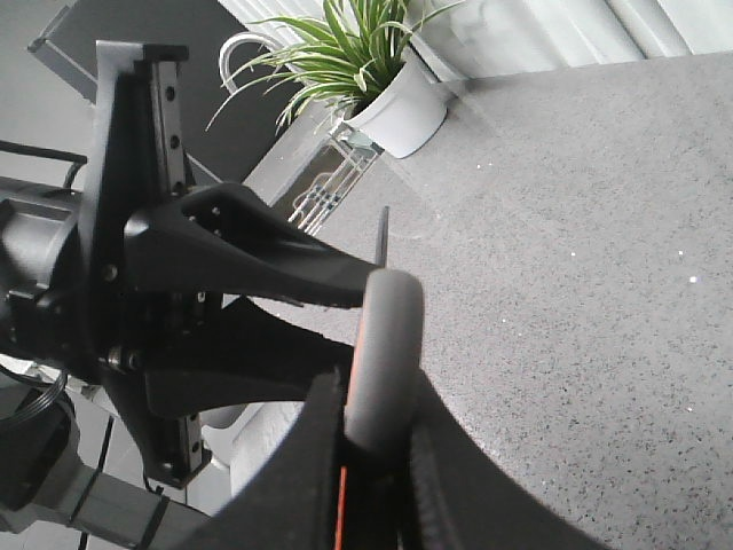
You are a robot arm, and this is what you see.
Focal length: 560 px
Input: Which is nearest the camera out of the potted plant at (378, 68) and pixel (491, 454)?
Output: pixel (491, 454)
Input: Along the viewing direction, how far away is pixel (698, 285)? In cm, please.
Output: 43.5 cm
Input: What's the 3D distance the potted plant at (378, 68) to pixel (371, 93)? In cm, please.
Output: 4.9 cm
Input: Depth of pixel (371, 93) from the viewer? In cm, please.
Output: 100.6 cm
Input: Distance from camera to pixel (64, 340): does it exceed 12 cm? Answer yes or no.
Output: yes
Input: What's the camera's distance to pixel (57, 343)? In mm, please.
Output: 205 mm
